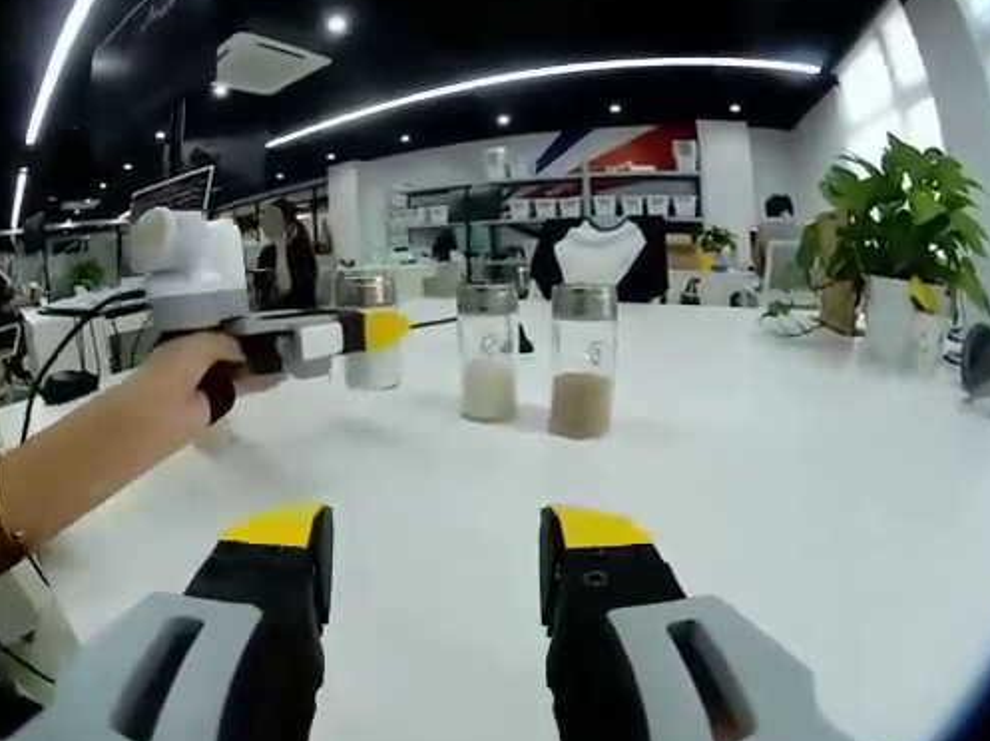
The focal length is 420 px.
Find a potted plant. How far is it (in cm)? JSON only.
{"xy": [716, 242], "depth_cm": 252.3}
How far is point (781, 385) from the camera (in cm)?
37.0
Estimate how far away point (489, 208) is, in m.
3.961
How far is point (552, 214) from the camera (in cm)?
505.8
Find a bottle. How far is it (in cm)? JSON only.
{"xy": [487, 305], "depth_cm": 35.1}
